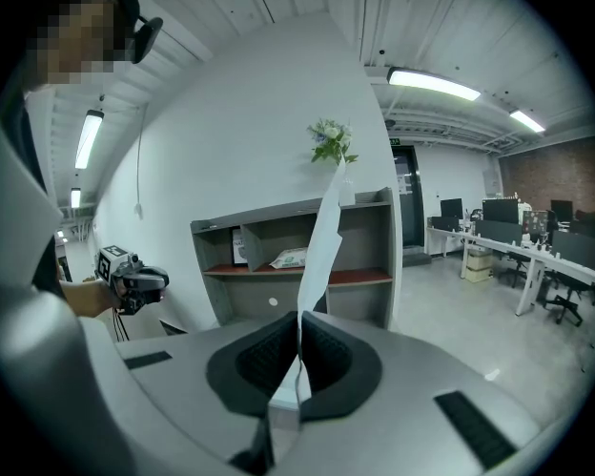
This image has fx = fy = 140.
* **true distance the point at [342, 310] to the shelf at pixel [366, 241]:** 36.4 centimetres
* **the shelf at pixel [366, 241] camera range:** 58.5 centimetres
* **depth of the point at [262, 203]:** 65.9 centimetres
* **the point at [223, 266] z-depth:** 72.2 centimetres
* **extra camera distance the point at [347, 279] compared to the point at [332, 333]:** 46.2 centimetres
* **camera depth of the point at [430, 232]:** 258.7 centimetres
* **depth of the point at [342, 310]:** 66.2 centimetres
* **d(the point at [430, 232], the point at [194, 320]):** 429.9 centimetres
